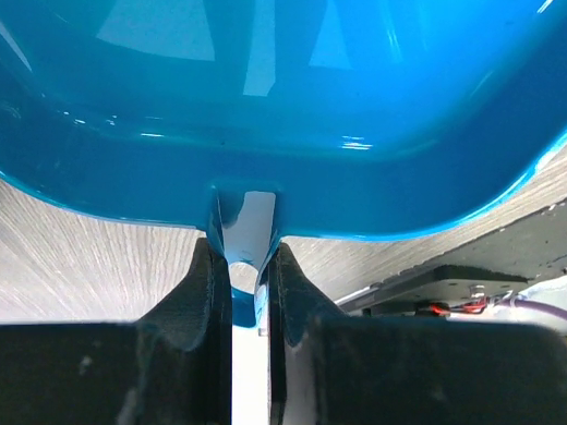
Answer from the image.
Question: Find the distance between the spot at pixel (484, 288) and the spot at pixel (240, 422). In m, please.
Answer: 0.402 m

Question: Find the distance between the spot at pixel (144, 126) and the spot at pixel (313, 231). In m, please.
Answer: 0.055 m

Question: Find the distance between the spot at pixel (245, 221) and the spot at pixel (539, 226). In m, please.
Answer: 0.151 m

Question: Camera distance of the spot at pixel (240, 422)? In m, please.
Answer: 0.578 m

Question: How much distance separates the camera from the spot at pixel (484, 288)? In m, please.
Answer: 0.313 m

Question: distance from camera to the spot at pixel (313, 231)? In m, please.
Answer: 0.113 m

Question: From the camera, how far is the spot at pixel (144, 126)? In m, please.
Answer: 0.118 m

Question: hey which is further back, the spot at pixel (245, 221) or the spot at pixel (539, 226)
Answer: The spot at pixel (539, 226)

